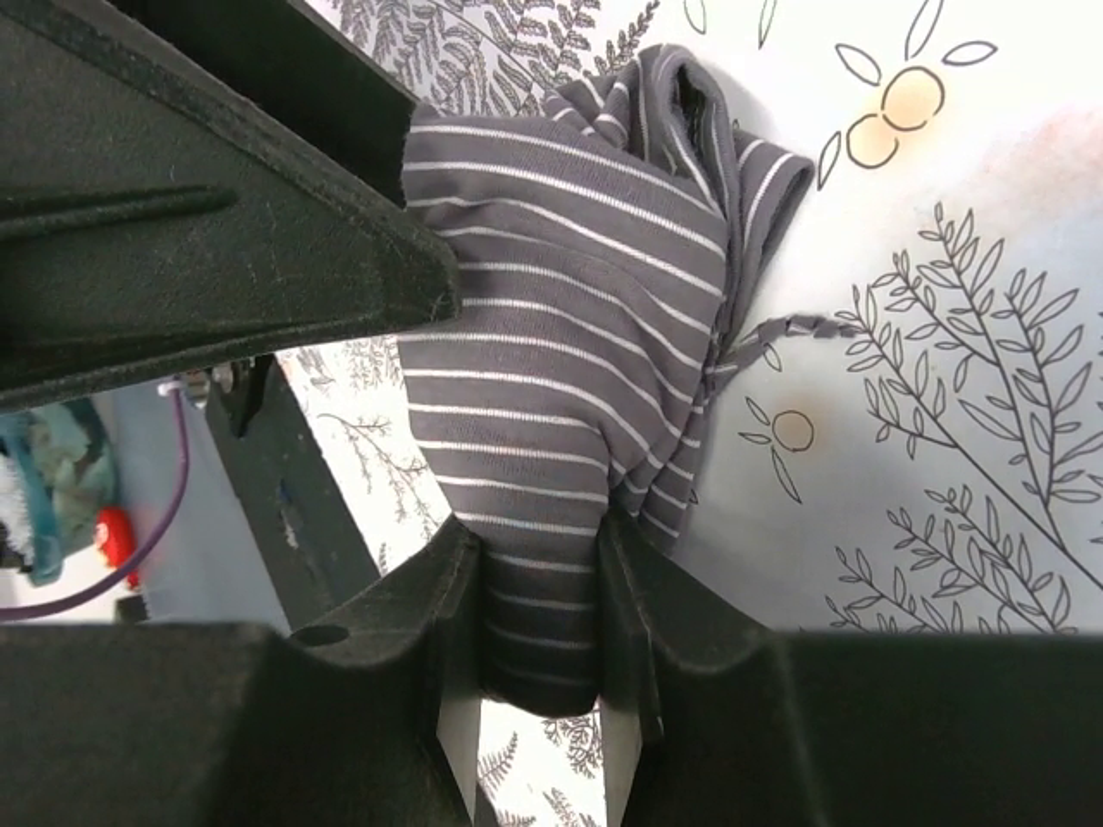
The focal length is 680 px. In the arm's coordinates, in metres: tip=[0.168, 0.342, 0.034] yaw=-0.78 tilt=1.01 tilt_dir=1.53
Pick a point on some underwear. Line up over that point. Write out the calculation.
Underwear: at (552, 345)
Spot straight below the gripper: (619, 486)
Error right in the picture ≈ 0.021 m (as if seen from straight overhead; perspective puts the point's pixel left of the landing spot)
Error up in the picture ≈ 0.037 m
Picture right, in the arm's axes = (cos(yaw), sin(yaw)) = (cos(-0.78), sin(-0.78)) = (0.711, -0.703)
Picture up, in the arm's axes = (-sin(yaw), cos(yaw)) = (0.703, 0.711)
Move = error right · picture right + error up · picture up = 0.021 · (0.711, -0.703) + 0.037 · (0.703, 0.711) = (0.041, 0.012) m
New position = tip + move = (0.168, 0.342) + (0.041, 0.012) = (0.209, 0.354) m
Distance to move = √(0.041² + 0.012²) = 0.043 m
Lined up to begin with (within 0.02 m)? 0.043 ≥ 0.02, so no
